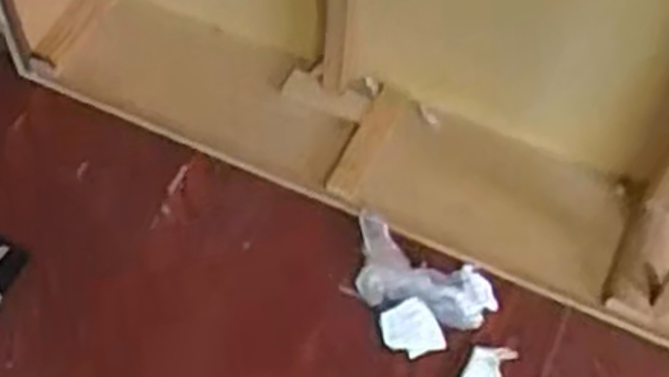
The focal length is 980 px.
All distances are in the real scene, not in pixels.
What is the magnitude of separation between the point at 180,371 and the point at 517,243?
516mm

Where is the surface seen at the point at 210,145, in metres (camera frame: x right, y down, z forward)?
(-0.190, -0.066, 1.495)

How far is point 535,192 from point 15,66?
84.0cm

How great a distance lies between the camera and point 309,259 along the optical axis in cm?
151.4

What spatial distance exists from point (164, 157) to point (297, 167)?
20.6cm

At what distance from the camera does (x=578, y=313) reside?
140.7cm

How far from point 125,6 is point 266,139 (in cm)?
36.0

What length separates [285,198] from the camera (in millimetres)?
1501

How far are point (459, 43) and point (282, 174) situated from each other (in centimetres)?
35.4

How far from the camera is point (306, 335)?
4.699ft

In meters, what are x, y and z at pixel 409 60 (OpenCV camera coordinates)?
(0.117, -0.203, 1.564)

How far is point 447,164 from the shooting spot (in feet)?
4.991

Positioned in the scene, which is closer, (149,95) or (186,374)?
(186,374)

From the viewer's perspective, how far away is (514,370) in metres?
1.382

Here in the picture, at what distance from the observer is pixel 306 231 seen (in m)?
1.509

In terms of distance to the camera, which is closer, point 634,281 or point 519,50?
point 634,281

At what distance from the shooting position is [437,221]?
1469 millimetres

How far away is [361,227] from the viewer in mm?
1485

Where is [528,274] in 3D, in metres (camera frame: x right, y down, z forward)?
(0.268, 0.119, 1.437)

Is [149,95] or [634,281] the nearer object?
[634,281]

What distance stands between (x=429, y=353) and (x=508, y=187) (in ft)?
0.928
